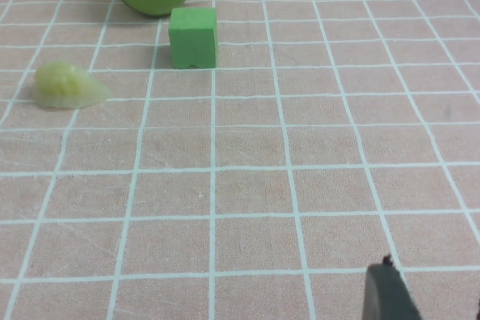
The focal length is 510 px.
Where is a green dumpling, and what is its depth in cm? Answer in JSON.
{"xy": [66, 86], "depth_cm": 37.1}
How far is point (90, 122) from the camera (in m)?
0.37
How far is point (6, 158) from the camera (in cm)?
33.9
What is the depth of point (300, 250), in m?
0.28
